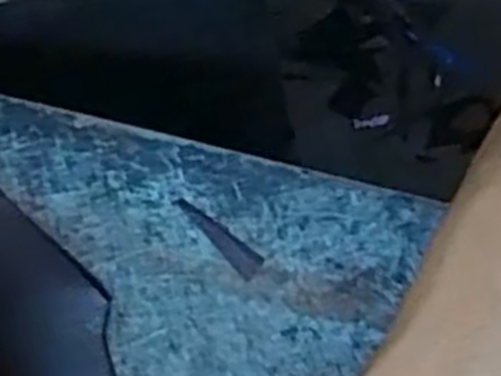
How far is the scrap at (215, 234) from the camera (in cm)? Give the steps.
Edges: (180, 198), (258, 274)
Real span ≈ 4.6 cm
Apparent span = √((258 - 180)² + (274 - 198)²) = 109 px
Focal length ≈ 940 px
Depth = focal length · real span / apparent span = 940 · 4.6 / 109 = 39.7 cm
